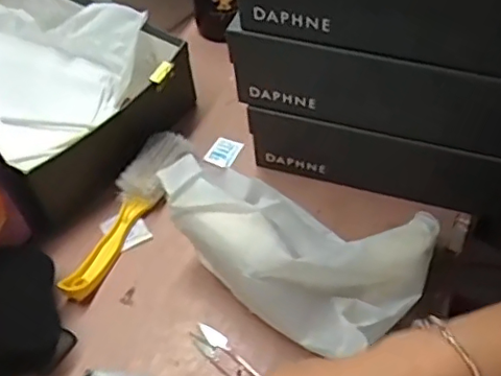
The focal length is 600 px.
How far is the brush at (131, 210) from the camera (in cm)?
65.7
